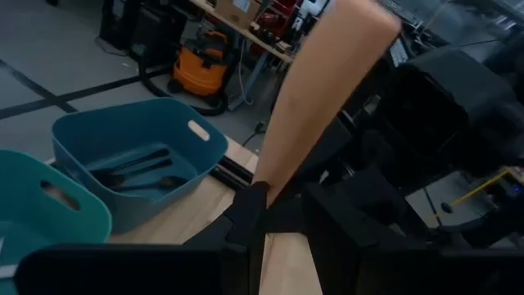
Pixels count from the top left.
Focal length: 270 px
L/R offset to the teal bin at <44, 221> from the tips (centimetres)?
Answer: Should be 30.7 centimetres left.
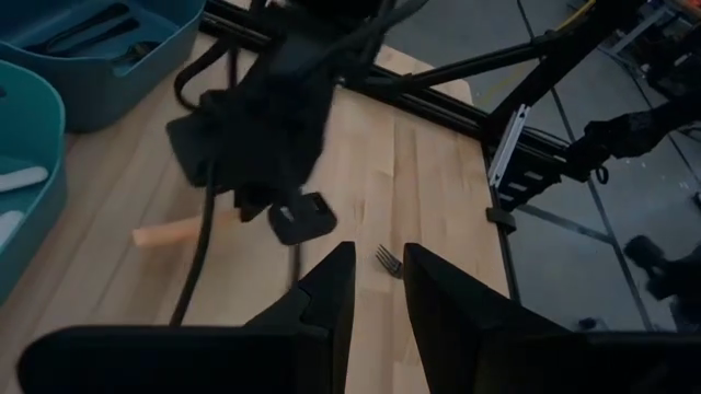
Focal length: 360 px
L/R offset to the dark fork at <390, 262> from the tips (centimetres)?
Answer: Should be 3.9 centimetres right.
